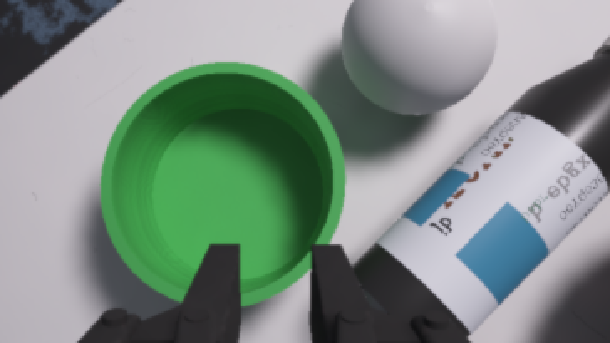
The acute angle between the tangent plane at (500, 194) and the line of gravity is 75°.
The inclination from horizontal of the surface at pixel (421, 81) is 51°.
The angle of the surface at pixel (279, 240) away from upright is 90°.
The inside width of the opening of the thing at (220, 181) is 8.1 cm.
